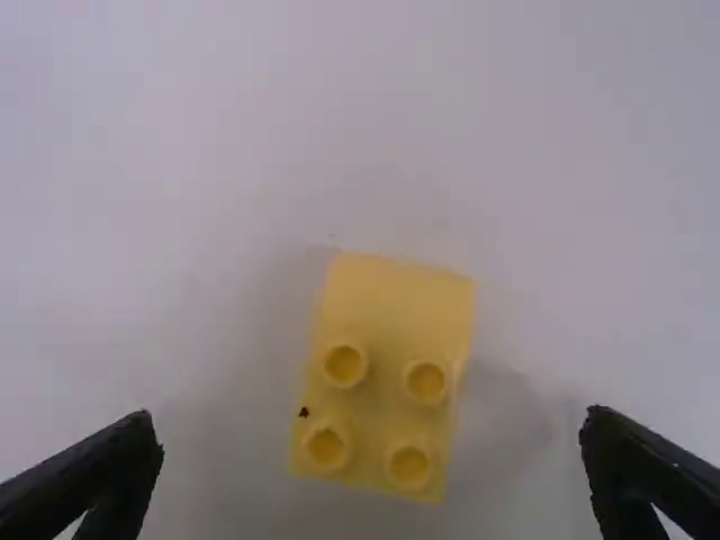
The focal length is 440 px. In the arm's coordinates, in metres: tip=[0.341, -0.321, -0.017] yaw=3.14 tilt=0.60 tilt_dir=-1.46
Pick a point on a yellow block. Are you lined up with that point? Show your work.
Yellow block: at (381, 378)
Spot straight below the gripper: (376, 421)
Gap right in the image: about 0.003 m
Gap up in the image: about 0.012 m
Image right, in the arm's axes = (cos(yaw), sin(yaw)) = (cos(3.14), sin(3.14)) = (-1.000, 0.002)
Image up, in the arm's axes = (-sin(yaw), cos(yaw)) = (-0.002, -1.000)
Move = gap right * image right + gap up * image up = 0.003 * (-1.000, 0.002) + 0.012 * (-0.002, -1.000) = (-0.003, -0.012) m
Goal = tip + move = (0.341, -0.321) + (-0.003, -0.012) = (0.338, -0.333) m
Length of the move = sqrt((-0.003)^2 + (-0.012)^2) = 0.012 m
Lined up (within 0.02 m)? 0.012 < 0.02, so yes
